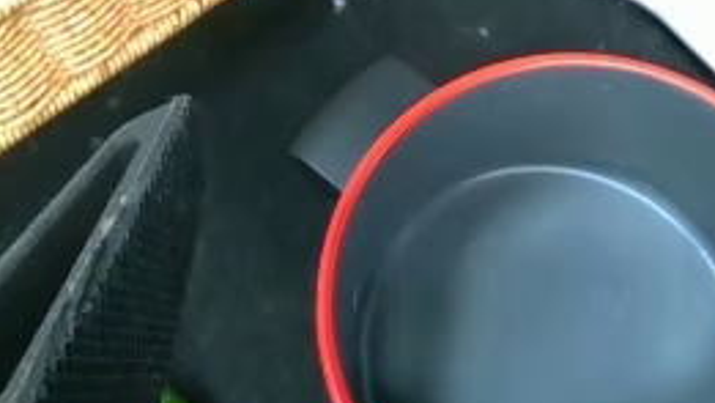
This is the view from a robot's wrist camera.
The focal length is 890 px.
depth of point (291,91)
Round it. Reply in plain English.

In this image, the depth of point (291,91) is roughly 0.33 m.

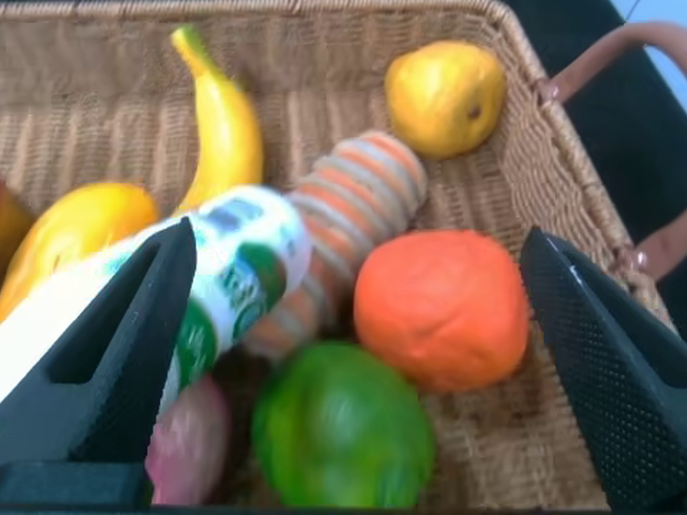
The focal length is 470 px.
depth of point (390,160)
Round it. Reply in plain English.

In this image, the depth of point (390,160) is roughly 0.26 m.

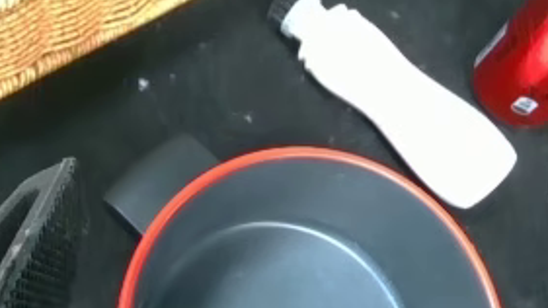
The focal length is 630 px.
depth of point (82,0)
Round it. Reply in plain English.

In this image, the depth of point (82,0) is roughly 0.29 m.

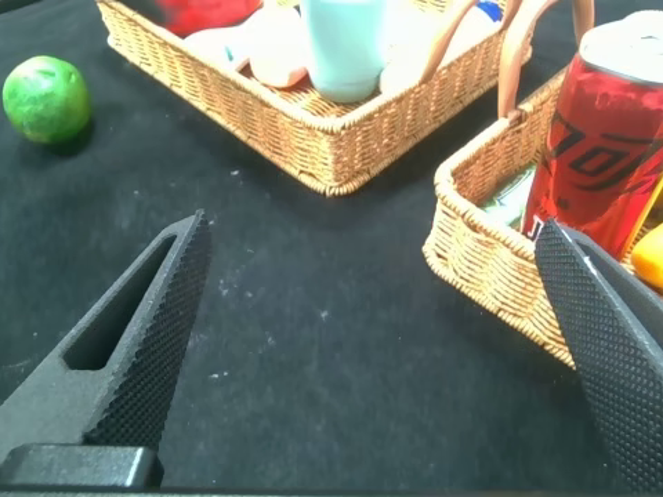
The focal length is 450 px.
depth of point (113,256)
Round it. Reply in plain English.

In this image, the depth of point (113,256) is roughly 0.33 m.

